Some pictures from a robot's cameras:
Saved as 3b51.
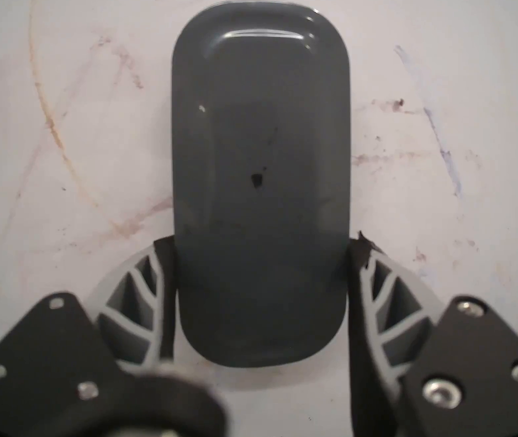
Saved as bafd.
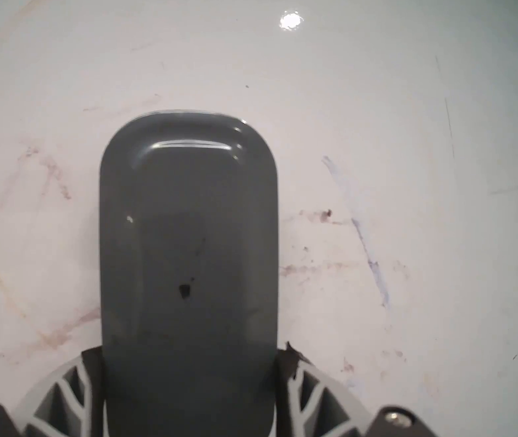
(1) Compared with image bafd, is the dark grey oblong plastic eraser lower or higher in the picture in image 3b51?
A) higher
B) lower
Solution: A
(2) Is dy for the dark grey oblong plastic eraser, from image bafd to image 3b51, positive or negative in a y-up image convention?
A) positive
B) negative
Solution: A
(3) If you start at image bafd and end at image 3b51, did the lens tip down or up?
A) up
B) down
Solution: B
